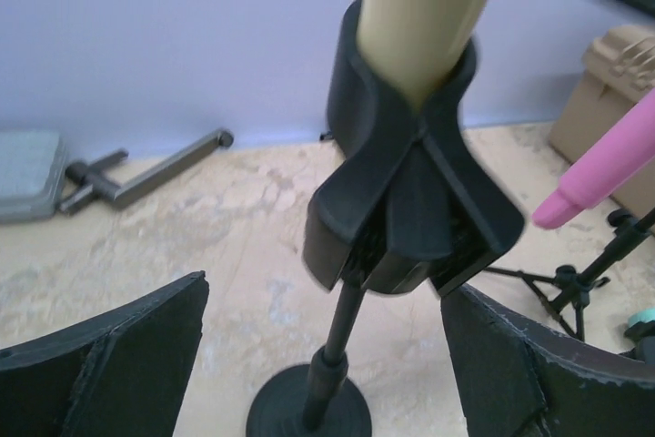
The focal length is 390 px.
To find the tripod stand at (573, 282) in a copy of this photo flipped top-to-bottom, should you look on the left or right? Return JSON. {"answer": "right"}
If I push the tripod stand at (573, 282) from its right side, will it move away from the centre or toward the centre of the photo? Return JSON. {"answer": "toward the centre"}
